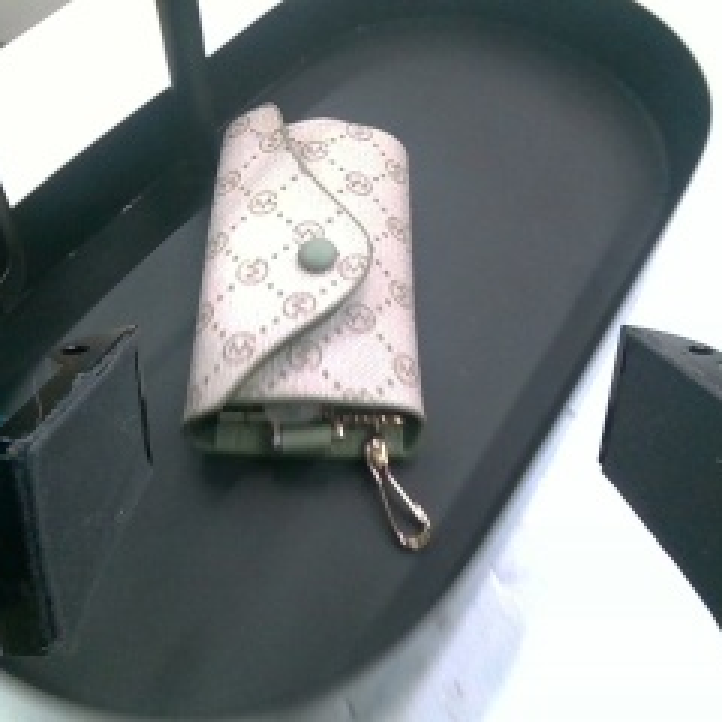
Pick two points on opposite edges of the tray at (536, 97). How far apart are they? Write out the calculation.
True size ≈ 15.7 cm
Opposite edges: (94, 144), (510, 496)
Size in the image = √((510 - 94)² + (496 - 144)²) = 545 px
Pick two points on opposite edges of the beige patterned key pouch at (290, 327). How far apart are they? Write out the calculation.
True size ≈ 5.8 cm
Opposite edges: (197, 330), (413, 324)
Size in the image = √((413 - 197)² + (330 - 324)²) = 216 px
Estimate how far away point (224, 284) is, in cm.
17.1
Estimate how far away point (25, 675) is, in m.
0.144
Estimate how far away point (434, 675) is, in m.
0.151
